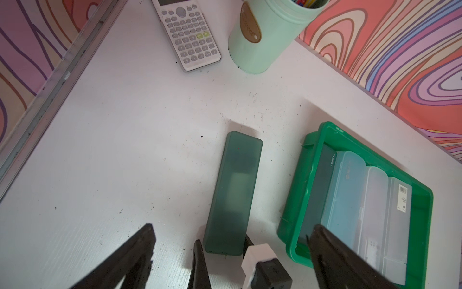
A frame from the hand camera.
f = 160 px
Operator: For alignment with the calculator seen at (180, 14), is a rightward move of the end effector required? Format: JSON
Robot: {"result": false}
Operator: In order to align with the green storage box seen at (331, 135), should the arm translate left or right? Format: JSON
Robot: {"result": "right"}
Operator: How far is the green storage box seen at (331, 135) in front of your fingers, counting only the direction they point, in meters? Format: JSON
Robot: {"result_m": 0.247}
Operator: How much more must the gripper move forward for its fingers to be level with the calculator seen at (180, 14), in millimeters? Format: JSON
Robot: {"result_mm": 303}
